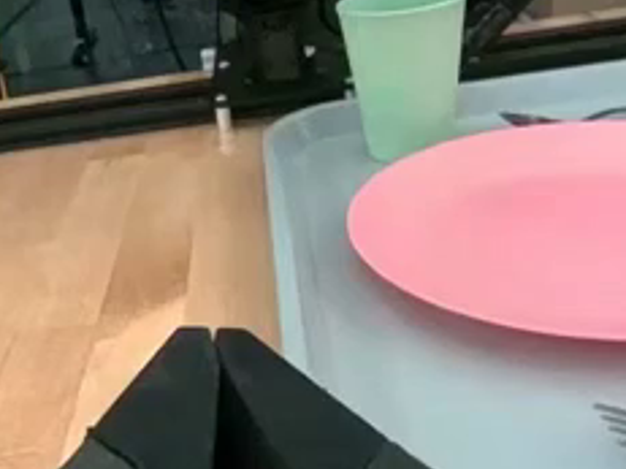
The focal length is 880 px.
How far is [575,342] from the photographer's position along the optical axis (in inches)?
16.38

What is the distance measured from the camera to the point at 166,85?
789 millimetres

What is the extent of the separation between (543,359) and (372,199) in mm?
154

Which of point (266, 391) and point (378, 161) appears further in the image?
point (378, 161)

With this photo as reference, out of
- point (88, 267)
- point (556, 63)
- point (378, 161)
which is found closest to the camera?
point (88, 267)

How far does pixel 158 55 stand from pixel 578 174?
3147mm

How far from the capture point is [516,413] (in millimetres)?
376

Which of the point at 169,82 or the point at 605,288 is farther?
the point at 169,82

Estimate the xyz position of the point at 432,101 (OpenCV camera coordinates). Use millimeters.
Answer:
(74, -87, 598)

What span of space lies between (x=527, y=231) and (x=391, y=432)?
18.0 centimetres

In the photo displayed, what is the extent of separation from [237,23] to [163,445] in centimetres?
69.9

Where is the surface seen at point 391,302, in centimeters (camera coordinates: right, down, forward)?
(3.7, 3.4, 46.1)

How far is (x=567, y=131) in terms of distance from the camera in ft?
1.92

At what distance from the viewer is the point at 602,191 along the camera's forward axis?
54.1 centimetres

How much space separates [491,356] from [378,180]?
162 mm

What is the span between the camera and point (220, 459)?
0.09m

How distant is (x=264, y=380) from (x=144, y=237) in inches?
19.03

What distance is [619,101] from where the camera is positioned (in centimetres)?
66.8

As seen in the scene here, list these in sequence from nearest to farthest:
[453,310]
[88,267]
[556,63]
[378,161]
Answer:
[453,310] → [88,267] → [378,161] → [556,63]

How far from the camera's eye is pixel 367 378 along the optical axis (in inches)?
15.86

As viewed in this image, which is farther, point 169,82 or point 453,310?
point 169,82

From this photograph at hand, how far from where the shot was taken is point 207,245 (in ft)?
1.78

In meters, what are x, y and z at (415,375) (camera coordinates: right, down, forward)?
(0.043, 0.062, 0.403)
